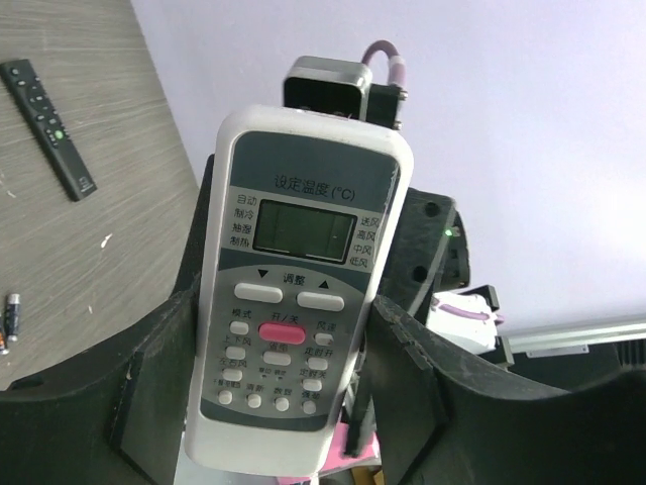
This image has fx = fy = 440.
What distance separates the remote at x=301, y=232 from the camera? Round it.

about 12 centimetres

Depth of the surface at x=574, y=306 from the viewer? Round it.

about 82 centimetres

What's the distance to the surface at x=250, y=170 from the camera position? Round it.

about 11 centimetres

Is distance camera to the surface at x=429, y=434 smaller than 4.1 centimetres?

no

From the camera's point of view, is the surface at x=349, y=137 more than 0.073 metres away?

yes

